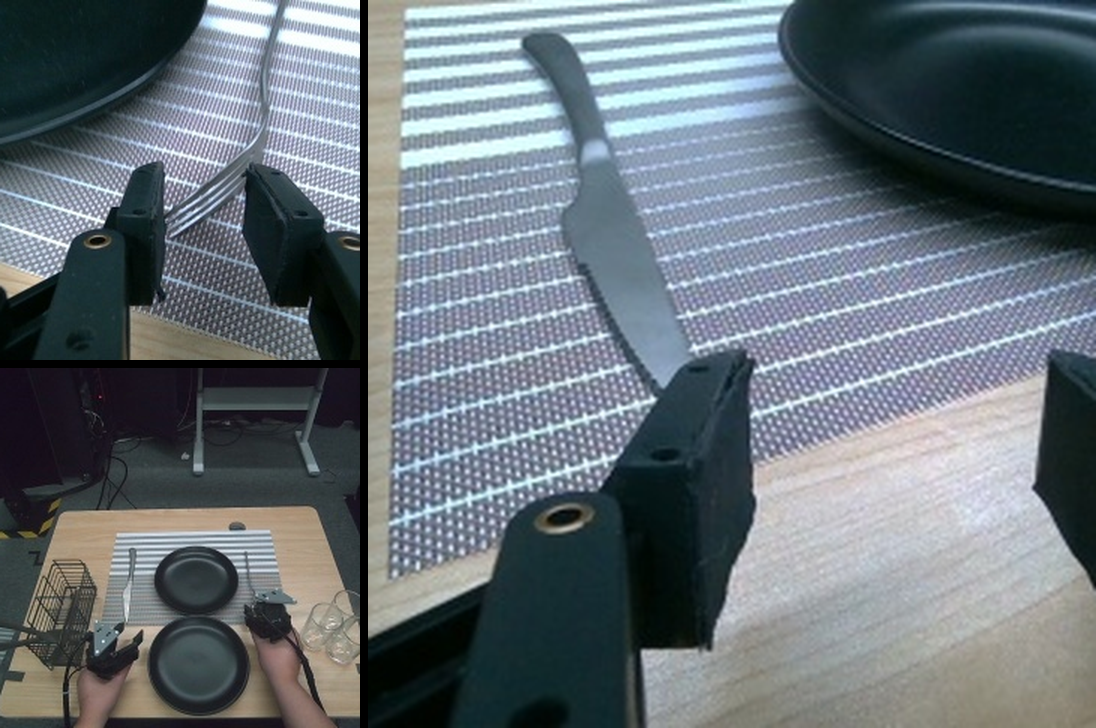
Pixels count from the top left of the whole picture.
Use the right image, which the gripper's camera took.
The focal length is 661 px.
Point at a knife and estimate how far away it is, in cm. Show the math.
Location: (615, 250)
Endpoints: (564, 224), (630, 199)
Size in pixels = sqrt((630 - 564)^2 + (224 - 199)^2) = 71 px
Physical size: about 2.1 cm
Depth = focal length * physical size / size in pixels = 661 * 2.1 / 71 = 19.6 cm
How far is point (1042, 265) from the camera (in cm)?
19.6
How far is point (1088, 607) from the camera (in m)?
0.123
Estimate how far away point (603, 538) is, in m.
0.061
